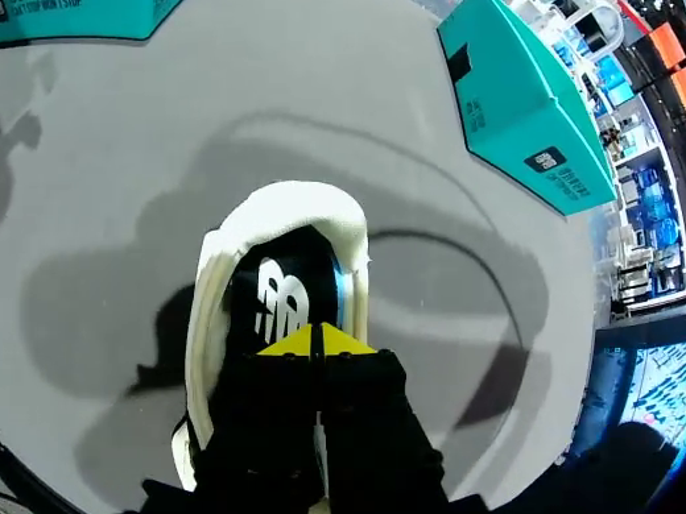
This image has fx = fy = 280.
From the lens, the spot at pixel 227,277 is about 99 mm away.
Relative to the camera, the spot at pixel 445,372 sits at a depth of 254 mm.
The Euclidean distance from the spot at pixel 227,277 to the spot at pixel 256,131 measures 154 mm.
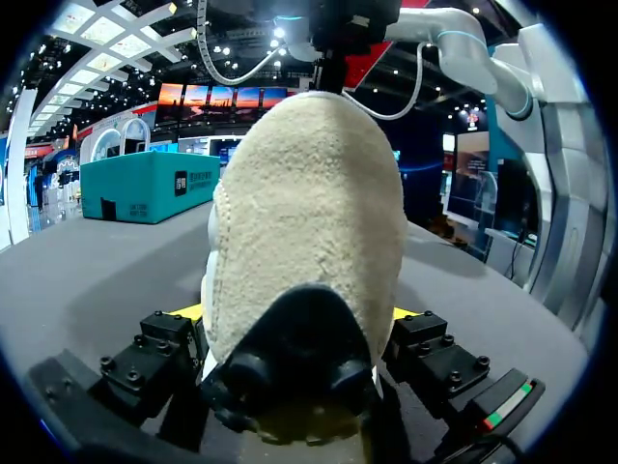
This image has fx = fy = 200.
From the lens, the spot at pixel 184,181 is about 418 mm away.
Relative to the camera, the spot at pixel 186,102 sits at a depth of 4142 mm.
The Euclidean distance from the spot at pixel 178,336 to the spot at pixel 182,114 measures 6128 mm.
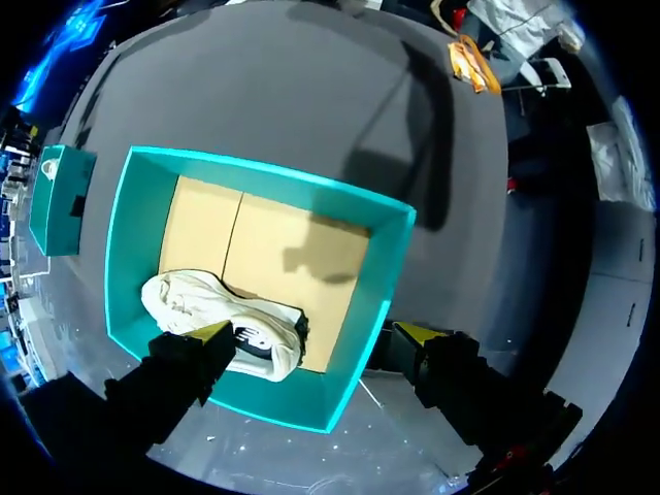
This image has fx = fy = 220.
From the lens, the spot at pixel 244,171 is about 215 mm away.
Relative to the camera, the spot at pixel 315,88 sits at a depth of 329 mm.
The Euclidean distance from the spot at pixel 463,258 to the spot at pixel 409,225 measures 229 mm.
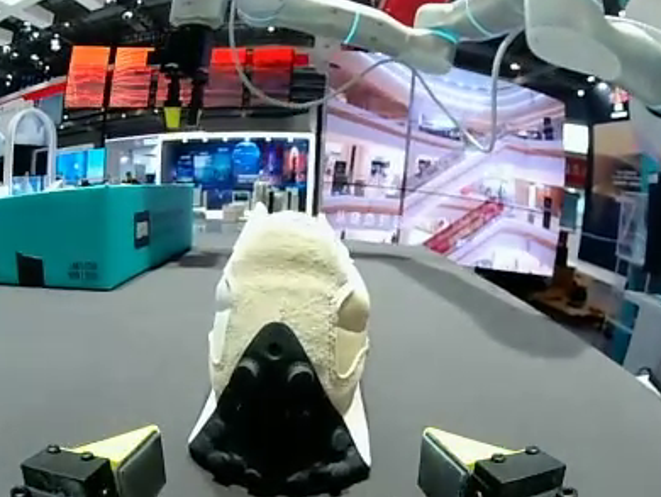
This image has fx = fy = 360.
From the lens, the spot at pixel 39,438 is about 131 mm away.
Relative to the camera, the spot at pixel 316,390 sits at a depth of 124 mm.
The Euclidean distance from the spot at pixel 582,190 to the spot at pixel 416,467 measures 5768 mm.
